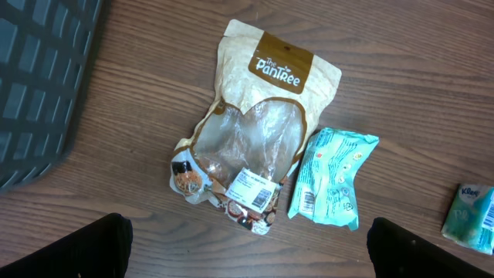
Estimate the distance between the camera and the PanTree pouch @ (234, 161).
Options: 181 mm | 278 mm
278 mm
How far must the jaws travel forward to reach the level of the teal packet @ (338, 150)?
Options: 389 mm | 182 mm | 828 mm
182 mm
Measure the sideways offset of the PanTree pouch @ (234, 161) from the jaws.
15 mm to the left
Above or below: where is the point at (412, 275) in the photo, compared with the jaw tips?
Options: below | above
below
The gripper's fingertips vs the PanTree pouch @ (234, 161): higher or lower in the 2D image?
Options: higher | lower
lower
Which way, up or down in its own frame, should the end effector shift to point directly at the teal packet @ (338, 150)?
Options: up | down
down
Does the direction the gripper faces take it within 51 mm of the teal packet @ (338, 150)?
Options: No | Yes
No
